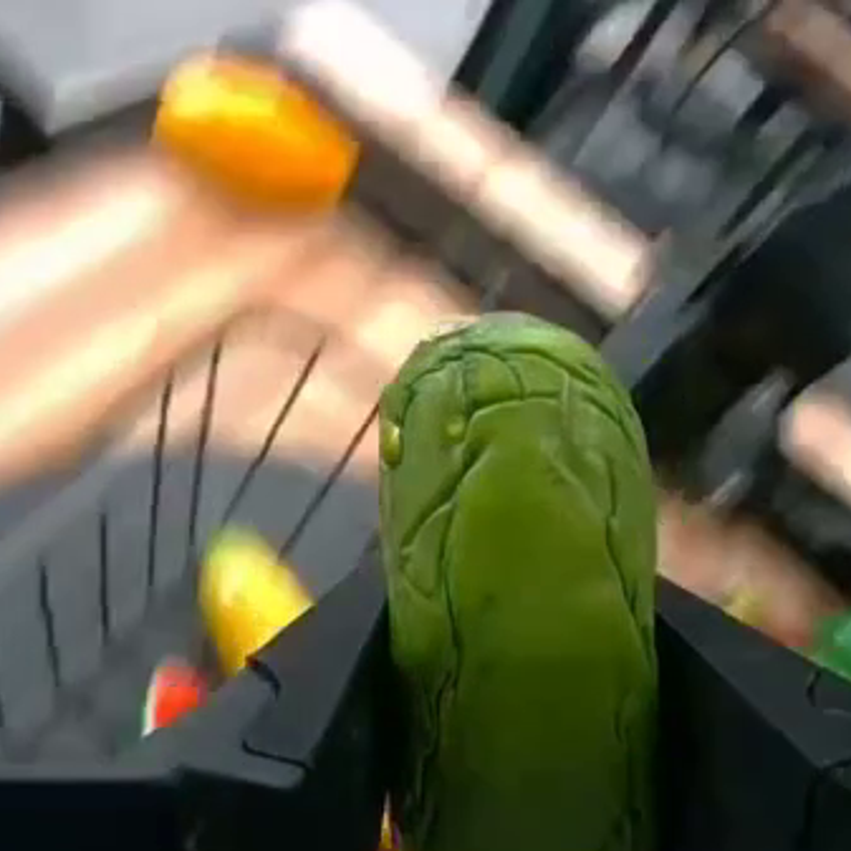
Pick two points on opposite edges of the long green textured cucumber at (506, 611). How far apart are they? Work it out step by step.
Physical span ≈ 2.7 cm
Opposite edges: (387, 611), (655, 611)
Span in the image = 655 - 387 = 268 px
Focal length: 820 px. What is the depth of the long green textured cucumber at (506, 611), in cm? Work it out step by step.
Distance = focal length × physical span / span in the image = 820 × 2.7 / 268 = 8.3 cm
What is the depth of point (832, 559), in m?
0.51
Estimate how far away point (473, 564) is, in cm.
7.9
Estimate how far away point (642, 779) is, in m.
0.08
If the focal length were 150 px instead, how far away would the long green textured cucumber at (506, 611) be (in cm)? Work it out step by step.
Distance = focal length × physical span / span in the image = 150 × 2.7 / 268 = 1.5 cm
